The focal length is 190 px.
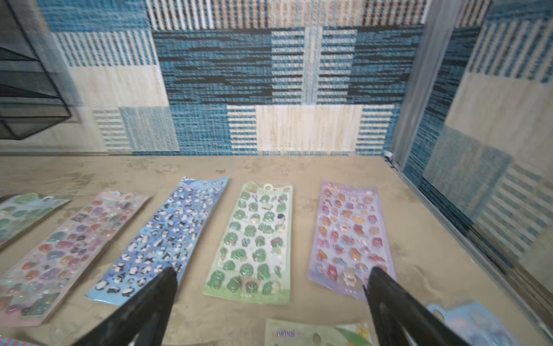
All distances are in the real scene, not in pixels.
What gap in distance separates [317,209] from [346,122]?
9.86 inches

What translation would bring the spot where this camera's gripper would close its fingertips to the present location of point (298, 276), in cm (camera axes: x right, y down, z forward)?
(3.0, 6.5, 13.5)

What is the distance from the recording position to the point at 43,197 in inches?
14.18

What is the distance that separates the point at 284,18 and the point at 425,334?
0.468 meters

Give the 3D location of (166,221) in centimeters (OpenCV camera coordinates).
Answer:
(-16.9, 7.3, 30.7)

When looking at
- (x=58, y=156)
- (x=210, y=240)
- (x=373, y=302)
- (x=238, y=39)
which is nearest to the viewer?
(x=373, y=302)

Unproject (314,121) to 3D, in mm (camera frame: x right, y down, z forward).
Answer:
(103, -114, 477)

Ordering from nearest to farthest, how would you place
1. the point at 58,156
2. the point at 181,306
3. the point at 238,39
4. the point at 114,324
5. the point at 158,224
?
the point at 114,324, the point at 181,306, the point at 158,224, the point at 238,39, the point at 58,156

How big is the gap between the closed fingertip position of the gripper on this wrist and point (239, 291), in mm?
148

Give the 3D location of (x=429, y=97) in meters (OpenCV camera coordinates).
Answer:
(0.326, -0.143, 0.403)

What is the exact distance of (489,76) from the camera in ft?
0.939

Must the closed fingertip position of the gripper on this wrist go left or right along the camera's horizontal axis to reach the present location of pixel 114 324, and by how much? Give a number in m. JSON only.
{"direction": "left", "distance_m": 0.052}

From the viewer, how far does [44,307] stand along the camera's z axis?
205mm

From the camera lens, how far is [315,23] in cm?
38.9

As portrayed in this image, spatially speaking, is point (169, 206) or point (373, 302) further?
point (169, 206)

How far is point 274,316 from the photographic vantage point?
197mm

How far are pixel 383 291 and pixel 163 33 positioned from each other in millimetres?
535

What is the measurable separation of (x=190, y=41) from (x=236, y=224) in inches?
14.72

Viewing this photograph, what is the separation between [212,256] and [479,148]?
42.6cm

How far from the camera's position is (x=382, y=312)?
8.6cm

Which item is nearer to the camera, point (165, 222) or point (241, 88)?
point (165, 222)

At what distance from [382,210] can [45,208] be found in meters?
0.573

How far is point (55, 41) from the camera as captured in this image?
0.421 metres

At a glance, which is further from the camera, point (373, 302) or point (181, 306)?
point (181, 306)

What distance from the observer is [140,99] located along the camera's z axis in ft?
1.555

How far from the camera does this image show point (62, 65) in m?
0.441

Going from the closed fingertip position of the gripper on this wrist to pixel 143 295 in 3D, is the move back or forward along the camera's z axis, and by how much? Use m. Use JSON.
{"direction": "back", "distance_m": 0.021}
